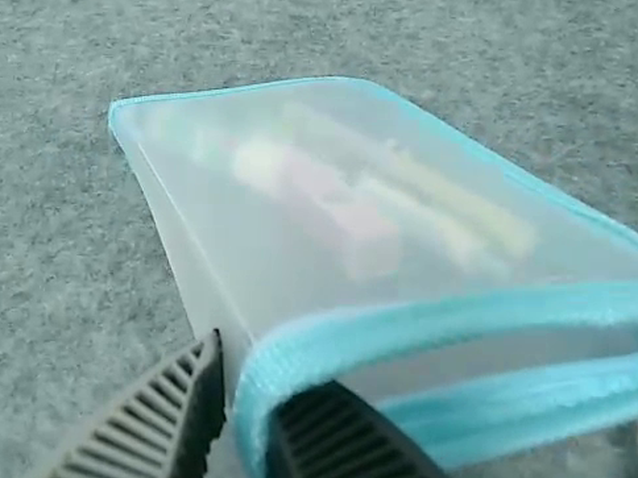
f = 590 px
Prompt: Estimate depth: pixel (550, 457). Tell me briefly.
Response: About 7.4 inches from the camera.

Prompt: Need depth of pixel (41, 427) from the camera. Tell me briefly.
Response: Pixel (41, 427) sits about 7.5 inches away.

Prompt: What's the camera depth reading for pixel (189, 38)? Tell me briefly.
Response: Roughly 11.6 inches.

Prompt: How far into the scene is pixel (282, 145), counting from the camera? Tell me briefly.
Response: 9.3 inches, roughly.

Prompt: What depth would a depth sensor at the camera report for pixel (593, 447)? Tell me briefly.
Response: Looks like 7.5 inches.

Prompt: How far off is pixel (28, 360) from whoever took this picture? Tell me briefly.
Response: Pixel (28, 360) sits about 7.9 inches away.

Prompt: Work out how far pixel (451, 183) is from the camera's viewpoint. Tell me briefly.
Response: Roughly 8.8 inches from the viewpoint.

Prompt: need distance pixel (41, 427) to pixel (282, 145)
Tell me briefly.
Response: Best guess: 5.2 inches.

